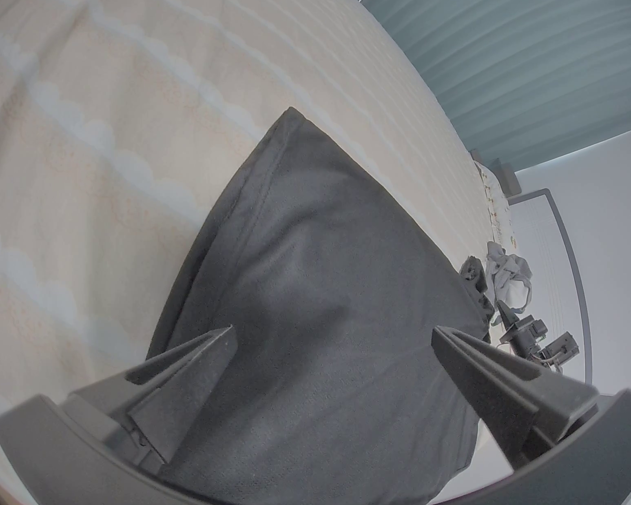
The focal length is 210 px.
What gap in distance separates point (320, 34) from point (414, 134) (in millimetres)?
262

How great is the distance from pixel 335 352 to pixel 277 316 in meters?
0.05

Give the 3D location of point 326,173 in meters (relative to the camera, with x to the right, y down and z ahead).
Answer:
(0.008, -0.066, 0.168)

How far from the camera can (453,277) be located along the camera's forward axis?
305 millimetres

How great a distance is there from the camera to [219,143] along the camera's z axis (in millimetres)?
120

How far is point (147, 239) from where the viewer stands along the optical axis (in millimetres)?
91

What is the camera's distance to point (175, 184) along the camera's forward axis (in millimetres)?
101

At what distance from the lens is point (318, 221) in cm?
15.7

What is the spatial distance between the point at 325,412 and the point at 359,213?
16.2 cm

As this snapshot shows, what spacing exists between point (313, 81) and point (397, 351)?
297mm

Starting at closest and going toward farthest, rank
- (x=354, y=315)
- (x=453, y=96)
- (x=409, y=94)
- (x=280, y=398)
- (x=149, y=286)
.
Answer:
(x=149, y=286) → (x=280, y=398) → (x=354, y=315) → (x=409, y=94) → (x=453, y=96)

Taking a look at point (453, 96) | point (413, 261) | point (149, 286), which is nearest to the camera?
point (149, 286)

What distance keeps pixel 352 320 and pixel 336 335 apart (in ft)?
0.06

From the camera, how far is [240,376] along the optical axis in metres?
0.11

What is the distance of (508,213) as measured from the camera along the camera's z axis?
938 millimetres

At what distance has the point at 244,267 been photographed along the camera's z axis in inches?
4.69

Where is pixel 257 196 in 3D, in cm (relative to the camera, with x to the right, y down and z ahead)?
(-3.7, -3.5, 13.0)

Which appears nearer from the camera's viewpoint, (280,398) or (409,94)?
(280,398)

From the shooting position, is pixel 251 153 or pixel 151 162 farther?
pixel 251 153

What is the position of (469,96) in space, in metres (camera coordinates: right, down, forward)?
(0.993, -0.994, 0.930)

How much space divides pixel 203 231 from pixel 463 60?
1.58m

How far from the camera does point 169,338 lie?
0.290 feet
